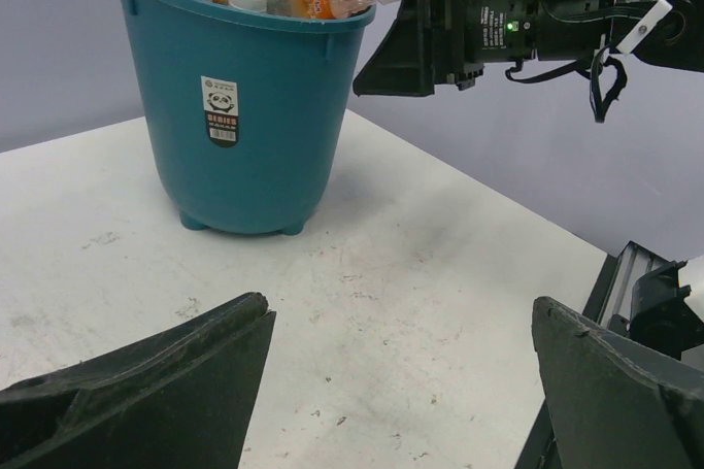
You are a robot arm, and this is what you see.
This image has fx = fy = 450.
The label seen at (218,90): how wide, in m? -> Looks like 0.031 metres.
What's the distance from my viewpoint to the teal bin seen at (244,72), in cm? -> Estimated at 38.3 centimetres.
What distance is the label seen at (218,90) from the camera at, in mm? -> It's about 395 millimetres away.
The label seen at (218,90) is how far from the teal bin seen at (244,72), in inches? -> About 1.3 inches apart.
